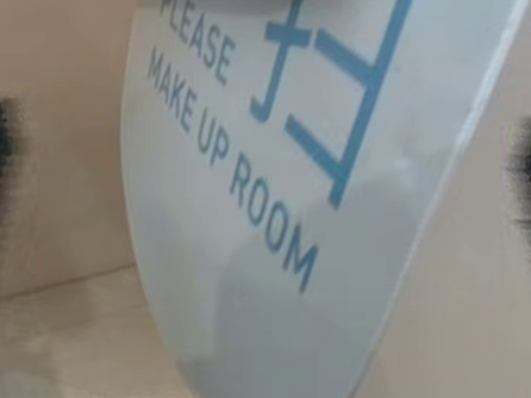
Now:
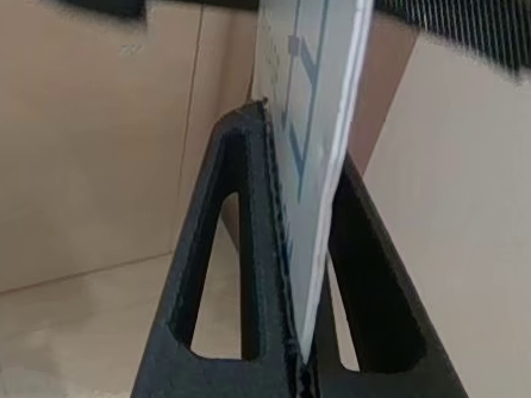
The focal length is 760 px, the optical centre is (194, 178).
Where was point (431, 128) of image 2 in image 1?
hidden
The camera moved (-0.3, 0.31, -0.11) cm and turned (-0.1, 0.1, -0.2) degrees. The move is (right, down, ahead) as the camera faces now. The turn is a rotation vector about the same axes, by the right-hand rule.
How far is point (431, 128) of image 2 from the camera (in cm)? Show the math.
Match in image 1: hidden, so can't triangulate
Estimated depth ≈ 56.1 cm
